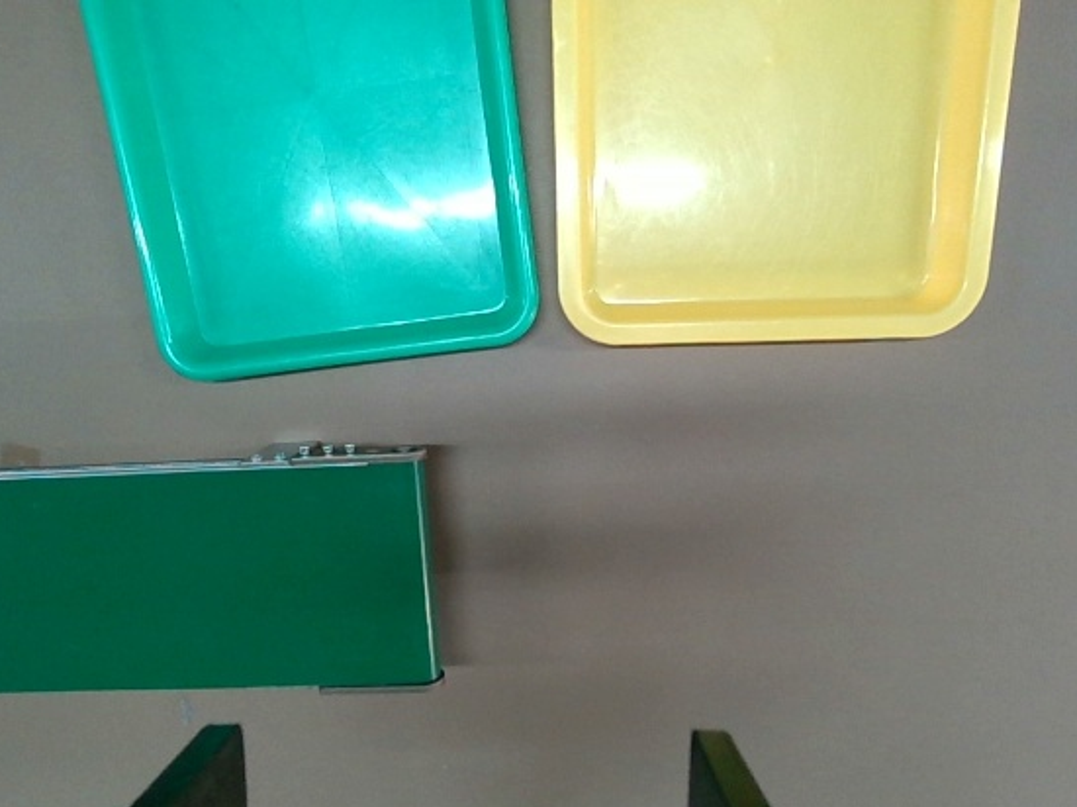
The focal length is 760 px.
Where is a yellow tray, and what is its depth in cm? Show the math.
Location: (778, 165)
Edges: (559, 172), (997, 172)
Size in the image = 997 - 559 = 438 px
Actual size ≈ 26.6 cm
Distance from the camera = focal length · actual size / size in the image = 760 · 26.6 / 438 = 46.2 cm
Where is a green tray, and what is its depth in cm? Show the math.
Location: (320, 157)
Edges: (127, 193), (519, 147)
Size in the image = √((519 - 127)² + (193 - 147)²) = 395 px
Actual size ≈ 25.1 cm
Distance from the camera = focal length · actual size / size in the image = 760 · 25.1 / 395 = 48.3 cm
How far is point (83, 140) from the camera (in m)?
0.49
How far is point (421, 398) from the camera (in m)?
0.52
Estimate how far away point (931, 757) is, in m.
0.57
